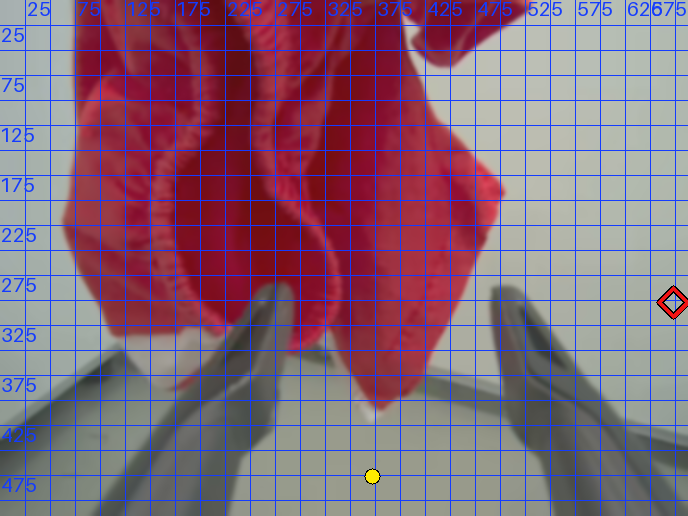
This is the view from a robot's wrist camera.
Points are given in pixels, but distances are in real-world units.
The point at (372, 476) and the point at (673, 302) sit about 455 millimetres from each other.
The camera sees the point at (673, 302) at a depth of 592 millimetres.
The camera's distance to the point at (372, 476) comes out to 691 millimetres.
